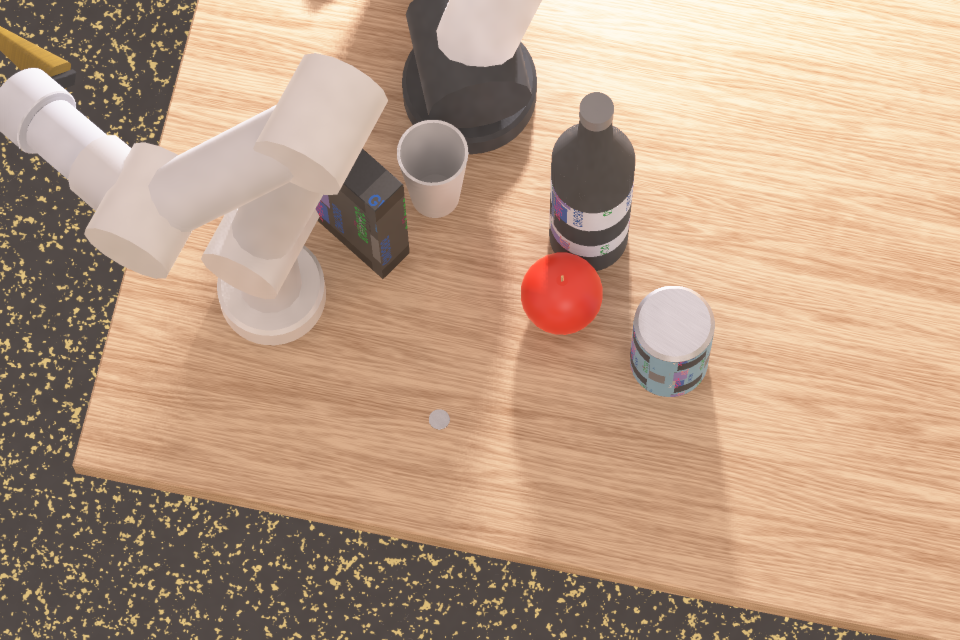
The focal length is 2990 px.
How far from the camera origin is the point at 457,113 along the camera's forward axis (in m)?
2.826

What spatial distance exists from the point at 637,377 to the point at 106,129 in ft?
3.970

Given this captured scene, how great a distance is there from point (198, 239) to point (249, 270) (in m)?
0.222

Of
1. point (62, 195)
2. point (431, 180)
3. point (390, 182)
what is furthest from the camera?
point (62, 195)

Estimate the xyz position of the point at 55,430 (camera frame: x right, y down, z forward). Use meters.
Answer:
(-0.520, 0.135, 3.667)

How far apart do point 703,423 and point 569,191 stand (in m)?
0.276

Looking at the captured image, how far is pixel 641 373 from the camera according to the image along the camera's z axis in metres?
2.786

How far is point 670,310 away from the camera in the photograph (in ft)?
8.954

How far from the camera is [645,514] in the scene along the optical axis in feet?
9.115

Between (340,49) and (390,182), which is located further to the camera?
(340,49)

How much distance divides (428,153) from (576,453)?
1.051ft

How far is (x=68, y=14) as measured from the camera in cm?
385.7

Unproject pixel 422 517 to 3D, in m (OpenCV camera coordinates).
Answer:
(-0.053, 0.183, 2.780)

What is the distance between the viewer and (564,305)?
9.118 feet

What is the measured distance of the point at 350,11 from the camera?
2.956 meters

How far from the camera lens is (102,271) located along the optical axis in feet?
12.260

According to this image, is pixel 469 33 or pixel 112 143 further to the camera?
pixel 469 33

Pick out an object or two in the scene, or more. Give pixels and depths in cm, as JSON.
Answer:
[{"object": "can", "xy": [671, 341], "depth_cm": 271.9}, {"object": "bottle", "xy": [592, 186], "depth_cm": 267.4}]
